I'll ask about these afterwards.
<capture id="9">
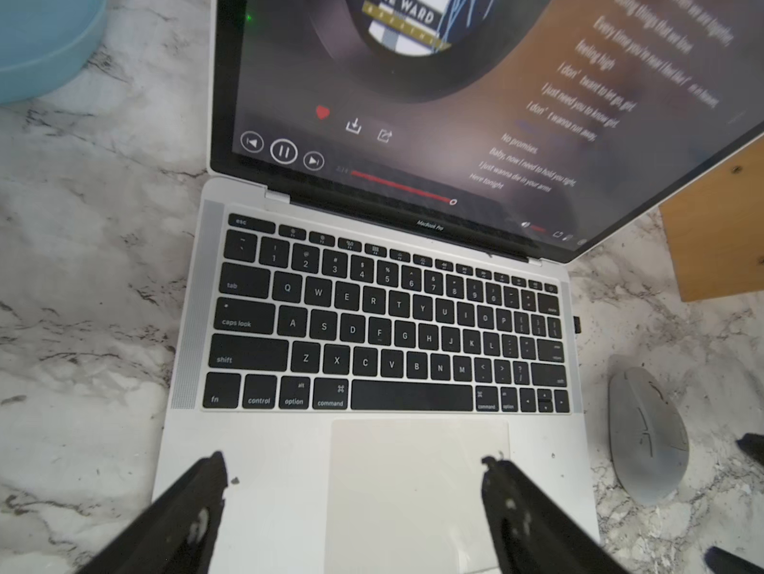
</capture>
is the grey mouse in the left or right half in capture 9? right
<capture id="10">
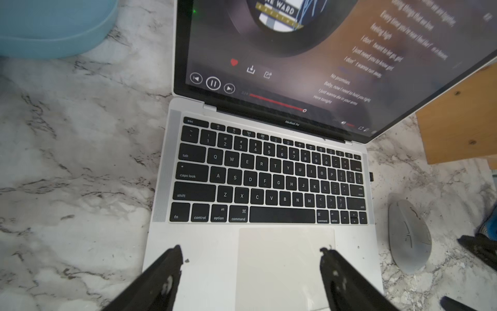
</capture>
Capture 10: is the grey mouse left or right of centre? right
